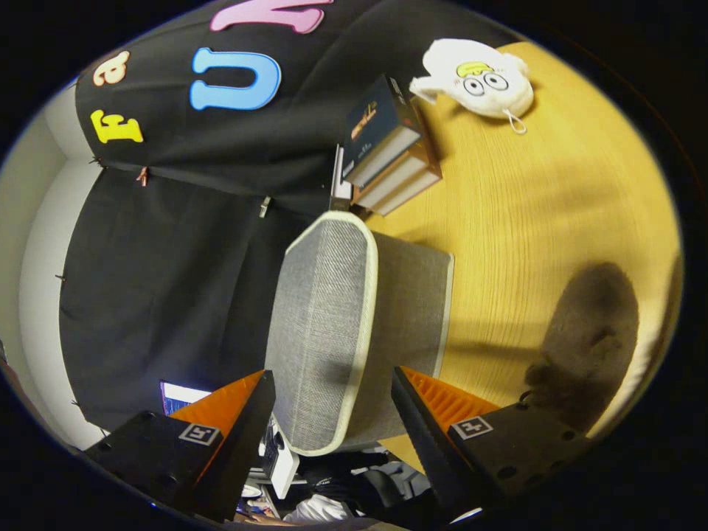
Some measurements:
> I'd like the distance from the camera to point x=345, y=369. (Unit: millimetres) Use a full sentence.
The image puts point x=345, y=369 at a depth of 176 millimeters.
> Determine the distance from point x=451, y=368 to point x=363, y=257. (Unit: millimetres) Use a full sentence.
Point x=451, y=368 and point x=363, y=257 sit about 180 millimeters from each other.
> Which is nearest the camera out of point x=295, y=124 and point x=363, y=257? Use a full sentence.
Of the two, point x=295, y=124 and point x=363, y=257, the one nearest the camera is point x=363, y=257.
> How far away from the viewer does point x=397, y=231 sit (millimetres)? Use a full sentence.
The estimated depth of point x=397, y=231 from the camera is 416 millimeters.
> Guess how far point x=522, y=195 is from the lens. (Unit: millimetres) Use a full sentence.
In this image, the depth of point x=522, y=195 is roughly 207 millimeters.
